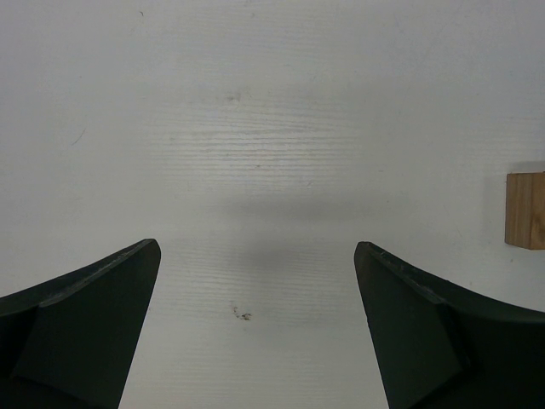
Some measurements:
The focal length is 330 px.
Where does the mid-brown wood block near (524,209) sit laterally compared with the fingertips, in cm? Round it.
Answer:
Right: 20 cm.
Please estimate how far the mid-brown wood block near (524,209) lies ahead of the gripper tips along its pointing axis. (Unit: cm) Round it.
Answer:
About 8 cm.
